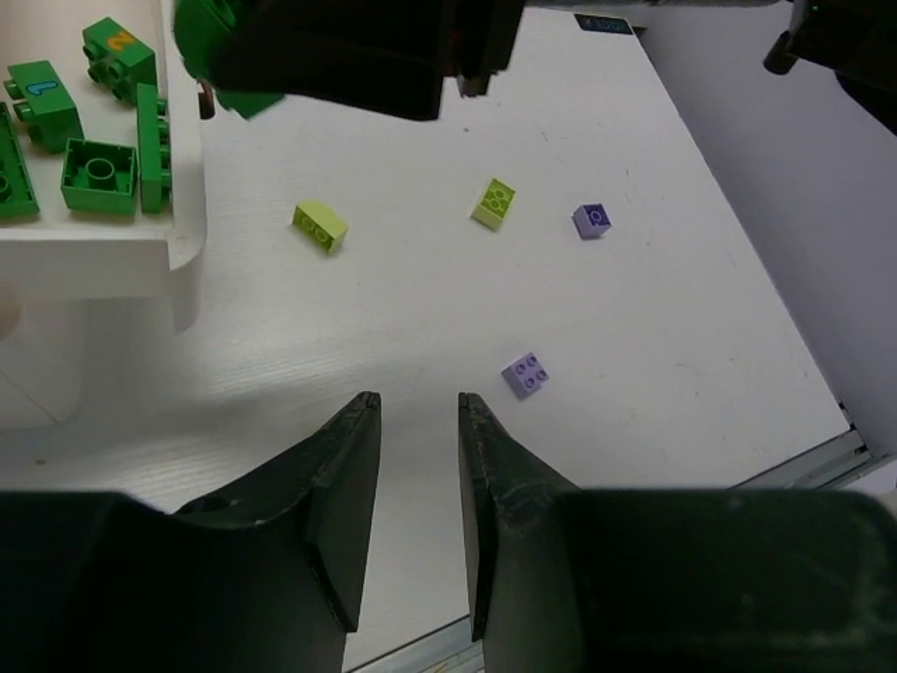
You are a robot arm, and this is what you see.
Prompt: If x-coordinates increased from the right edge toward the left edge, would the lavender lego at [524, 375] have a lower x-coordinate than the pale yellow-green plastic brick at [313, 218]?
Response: Yes.

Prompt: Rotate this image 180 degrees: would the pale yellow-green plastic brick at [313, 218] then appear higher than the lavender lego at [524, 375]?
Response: No.

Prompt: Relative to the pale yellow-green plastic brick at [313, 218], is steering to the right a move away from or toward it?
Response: Away from.

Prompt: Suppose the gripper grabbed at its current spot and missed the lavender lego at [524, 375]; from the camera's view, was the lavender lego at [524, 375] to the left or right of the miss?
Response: Right.

